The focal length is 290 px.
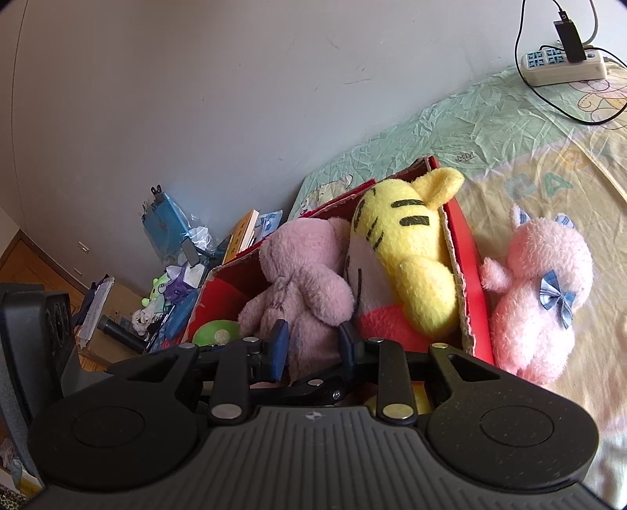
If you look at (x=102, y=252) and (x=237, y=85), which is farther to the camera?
(x=102, y=252)

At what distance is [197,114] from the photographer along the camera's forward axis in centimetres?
64.7

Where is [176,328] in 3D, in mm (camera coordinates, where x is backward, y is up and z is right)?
(-705, -198, -371)

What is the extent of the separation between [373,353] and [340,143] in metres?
0.626

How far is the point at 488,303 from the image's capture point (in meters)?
0.176

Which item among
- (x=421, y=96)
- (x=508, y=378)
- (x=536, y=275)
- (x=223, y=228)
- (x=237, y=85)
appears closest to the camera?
(x=508, y=378)

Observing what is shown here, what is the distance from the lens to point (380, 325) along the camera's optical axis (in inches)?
6.08

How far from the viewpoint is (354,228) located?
18.4 cm

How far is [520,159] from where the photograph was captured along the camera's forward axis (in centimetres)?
28.4

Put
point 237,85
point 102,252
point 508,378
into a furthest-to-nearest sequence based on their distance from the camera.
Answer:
1. point 102,252
2. point 237,85
3. point 508,378

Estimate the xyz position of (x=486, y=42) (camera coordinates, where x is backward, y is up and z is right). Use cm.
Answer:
(-38.2, 41.4, 33.5)

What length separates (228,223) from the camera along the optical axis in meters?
0.935

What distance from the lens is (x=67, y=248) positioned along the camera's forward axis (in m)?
1.455

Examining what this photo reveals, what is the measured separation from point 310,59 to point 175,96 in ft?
1.192

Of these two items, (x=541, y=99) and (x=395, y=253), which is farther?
(x=541, y=99)

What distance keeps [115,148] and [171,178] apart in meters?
0.251

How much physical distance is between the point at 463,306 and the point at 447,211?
0.062 m

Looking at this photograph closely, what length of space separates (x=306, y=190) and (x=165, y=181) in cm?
50.5

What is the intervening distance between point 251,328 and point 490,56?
0.628 metres

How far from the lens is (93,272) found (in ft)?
5.290

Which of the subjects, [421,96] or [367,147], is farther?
[367,147]

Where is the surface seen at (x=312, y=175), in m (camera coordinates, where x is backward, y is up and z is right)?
(-0.703, 0.193, -0.007)

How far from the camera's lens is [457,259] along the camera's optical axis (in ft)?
0.434
